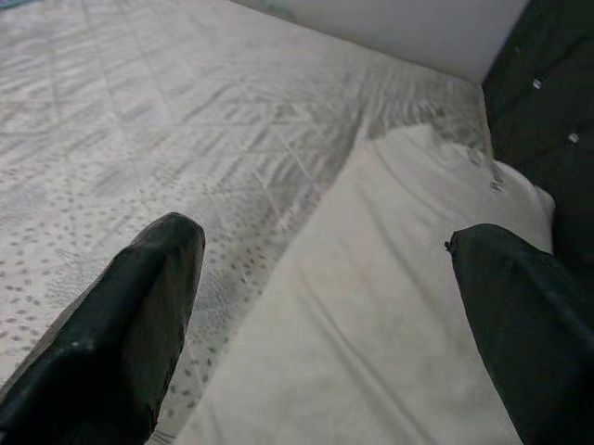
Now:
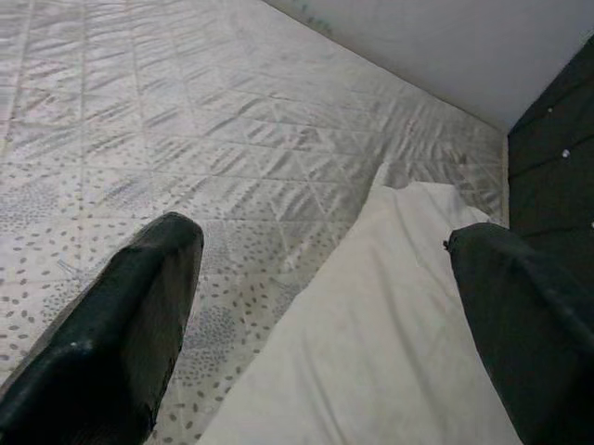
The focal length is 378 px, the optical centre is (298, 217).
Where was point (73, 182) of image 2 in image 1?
[59, 178]
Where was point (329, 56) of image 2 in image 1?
[294, 37]
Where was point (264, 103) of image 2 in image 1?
[236, 87]
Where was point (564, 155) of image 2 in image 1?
[536, 86]
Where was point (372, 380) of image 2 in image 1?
[370, 292]
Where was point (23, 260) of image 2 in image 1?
[21, 252]
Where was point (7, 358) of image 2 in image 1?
[18, 339]
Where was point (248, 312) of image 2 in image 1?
[247, 273]
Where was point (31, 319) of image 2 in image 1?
[36, 302]
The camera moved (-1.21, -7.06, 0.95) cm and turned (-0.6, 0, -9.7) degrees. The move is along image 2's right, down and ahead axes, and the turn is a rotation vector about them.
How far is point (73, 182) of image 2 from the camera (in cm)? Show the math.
Same point in image 1: (59, 178)
Lens distortion: small
Corrected for the turn = (59, 178) rotated by (0.6, 0, 9.7) degrees = (69, 134)
Parallax in y = 134 − 182 = -48 px
Pixels from centre = 134 − 217 = -83 px
Depth = (focal length × move down − pixels from centre × move ahead) / parallax = (378 × (-7.06) − (-83) × 0.95) / (-48) = (-2668.68 − (-78.85)) / (-48) = -2589.83 / (-48) = 54.0 cm
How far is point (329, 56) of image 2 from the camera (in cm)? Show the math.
Same point in image 1: (294, 37)
Lens distortion: small
Corrected for the turn = (294, 37) rotated by (0.6, 0, 9.7) degrees = (325, 34)
Parallax in y = 34 − 56 = -22 px
Pixels from centre = 34 − 217 = -183 px
Depth = (focal length × move down − pixels from centre × move ahead) / parallax = (378 × (-7.06) − (-183) × 0.95) / (-22) = (-2668.68 − (-173.85)) / (-22) = -2494.83 / (-22) = 113.4 cm
